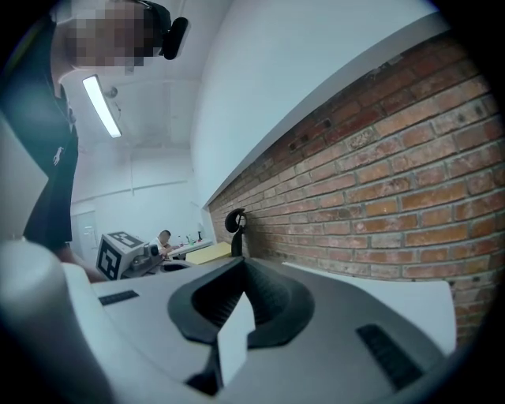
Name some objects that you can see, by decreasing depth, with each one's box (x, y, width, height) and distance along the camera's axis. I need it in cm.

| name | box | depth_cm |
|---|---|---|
| yellow board | [185, 242, 46, 22] | 138.0 |
| black desk fan | [225, 208, 22, 49] | 85.2 |

